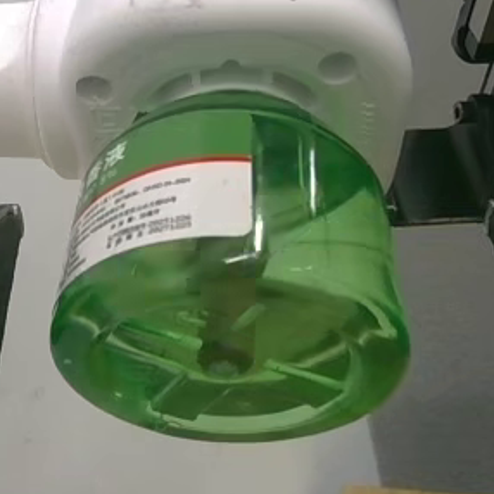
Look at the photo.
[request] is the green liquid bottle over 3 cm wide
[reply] Yes.
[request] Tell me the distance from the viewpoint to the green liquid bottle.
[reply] I'd say 8.0 cm.
